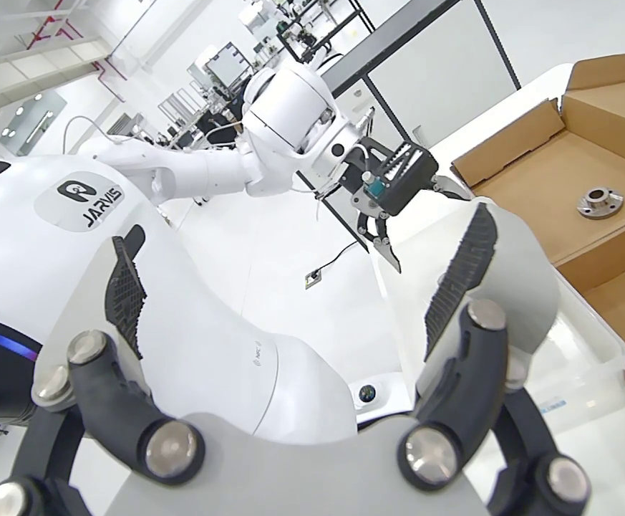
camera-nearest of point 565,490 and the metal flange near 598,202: point 565,490
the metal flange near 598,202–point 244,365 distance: 55 cm
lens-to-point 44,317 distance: 28 cm
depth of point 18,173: 33 cm
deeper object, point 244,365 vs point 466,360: point 244,365
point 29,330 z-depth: 28 cm
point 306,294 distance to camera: 232 cm
